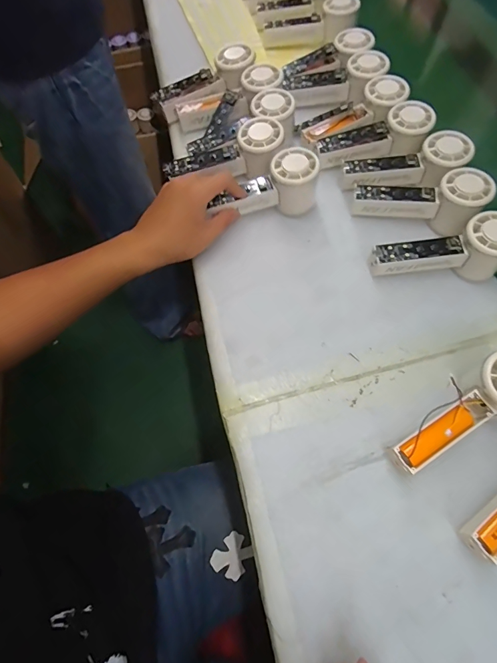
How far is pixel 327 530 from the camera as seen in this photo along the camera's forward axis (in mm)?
324

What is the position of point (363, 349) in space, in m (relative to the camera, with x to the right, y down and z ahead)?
(0.123, 0.019, 0.399)

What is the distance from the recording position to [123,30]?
4.702ft

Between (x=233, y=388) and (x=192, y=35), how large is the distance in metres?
0.666

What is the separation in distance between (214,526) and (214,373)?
8.88 inches

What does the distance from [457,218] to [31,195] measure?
3.690 feet

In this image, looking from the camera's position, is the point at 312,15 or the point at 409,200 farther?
the point at 312,15

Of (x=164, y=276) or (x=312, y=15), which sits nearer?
(x=312, y=15)

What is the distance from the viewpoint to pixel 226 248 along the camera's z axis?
44.9cm

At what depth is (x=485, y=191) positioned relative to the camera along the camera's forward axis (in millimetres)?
417

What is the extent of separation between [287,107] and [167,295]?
0.723 metres

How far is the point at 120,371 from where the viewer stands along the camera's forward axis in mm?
1058

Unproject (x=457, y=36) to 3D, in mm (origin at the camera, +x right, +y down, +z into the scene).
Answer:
(912, -1285, 1625)

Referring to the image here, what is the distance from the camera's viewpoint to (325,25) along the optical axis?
60.4 centimetres

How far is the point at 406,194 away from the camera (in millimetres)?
447

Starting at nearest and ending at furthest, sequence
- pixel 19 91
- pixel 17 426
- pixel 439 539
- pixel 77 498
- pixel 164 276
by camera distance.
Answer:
1. pixel 439 539
2. pixel 77 498
3. pixel 19 91
4. pixel 17 426
5. pixel 164 276

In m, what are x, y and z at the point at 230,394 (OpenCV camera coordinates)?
(-0.019, 0.064, 0.379)

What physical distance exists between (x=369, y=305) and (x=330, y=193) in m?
0.172

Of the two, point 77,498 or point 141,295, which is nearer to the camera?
point 77,498

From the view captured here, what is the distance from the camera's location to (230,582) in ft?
1.539

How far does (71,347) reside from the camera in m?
1.006

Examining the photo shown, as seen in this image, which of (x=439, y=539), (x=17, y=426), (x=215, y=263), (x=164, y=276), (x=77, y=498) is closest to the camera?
(x=439, y=539)

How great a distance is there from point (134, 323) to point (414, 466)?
0.951 meters
